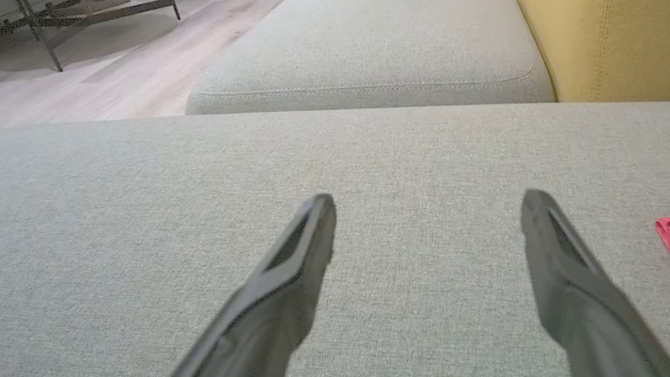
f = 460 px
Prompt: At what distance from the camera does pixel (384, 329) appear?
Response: 25.3 centimeters

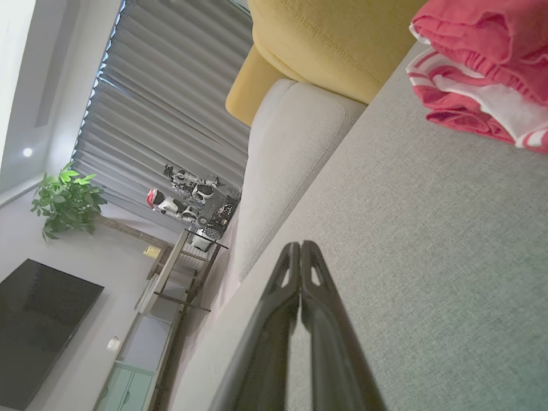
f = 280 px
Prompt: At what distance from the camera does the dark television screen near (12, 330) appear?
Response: 217.8 centimeters

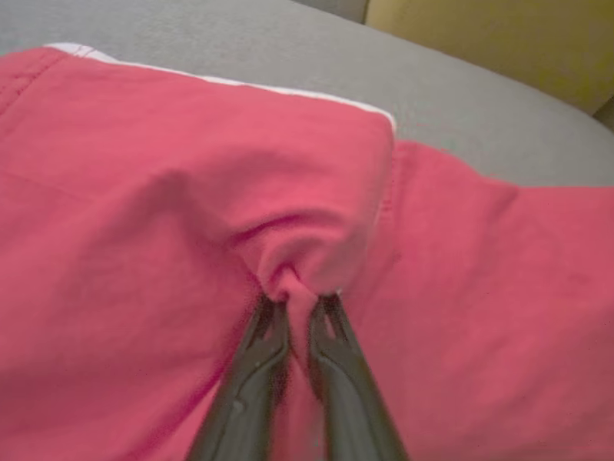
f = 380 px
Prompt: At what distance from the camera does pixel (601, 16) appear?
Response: 39.2 centimeters

